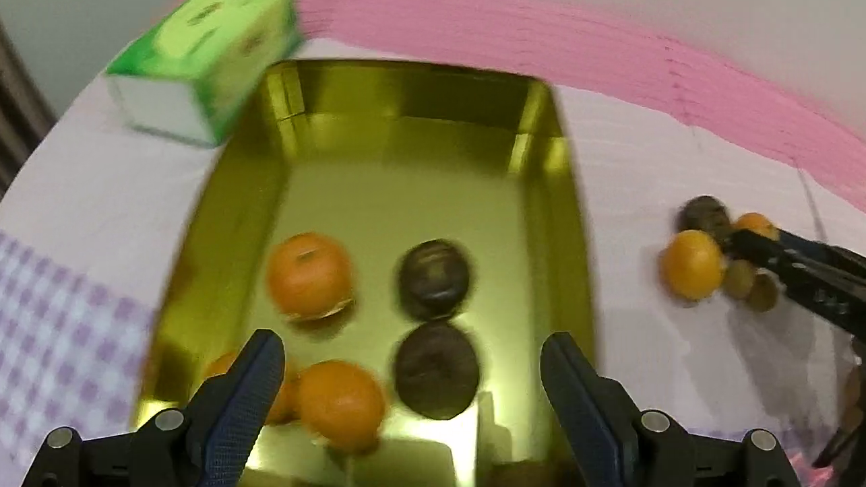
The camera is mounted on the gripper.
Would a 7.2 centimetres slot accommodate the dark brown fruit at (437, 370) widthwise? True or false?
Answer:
true
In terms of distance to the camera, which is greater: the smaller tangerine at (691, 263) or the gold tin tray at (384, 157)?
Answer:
the gold tin tray
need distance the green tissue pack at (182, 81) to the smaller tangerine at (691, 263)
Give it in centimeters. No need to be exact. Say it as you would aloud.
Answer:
thirty-one centimetres
